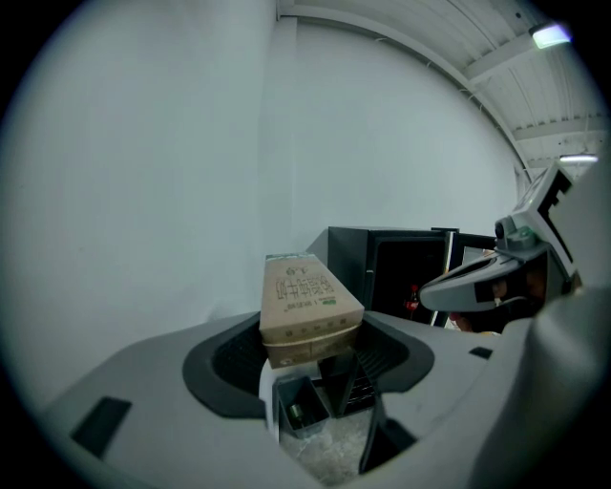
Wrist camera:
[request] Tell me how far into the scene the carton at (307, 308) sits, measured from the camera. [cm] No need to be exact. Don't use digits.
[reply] nine centimetres
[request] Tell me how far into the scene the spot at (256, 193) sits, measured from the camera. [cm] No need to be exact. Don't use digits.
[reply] fifty-five centimetres
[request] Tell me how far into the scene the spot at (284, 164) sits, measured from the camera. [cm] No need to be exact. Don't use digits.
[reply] fifty-six centimetres
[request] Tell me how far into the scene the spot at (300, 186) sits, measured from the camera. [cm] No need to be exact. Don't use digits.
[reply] sixty-four centimetres
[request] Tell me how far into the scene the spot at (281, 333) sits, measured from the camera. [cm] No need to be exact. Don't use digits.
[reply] eight centimetres
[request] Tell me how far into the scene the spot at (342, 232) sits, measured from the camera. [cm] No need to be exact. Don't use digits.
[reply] fifty-two centimetres
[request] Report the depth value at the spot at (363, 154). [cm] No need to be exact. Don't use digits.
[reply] sixty-five centimetres
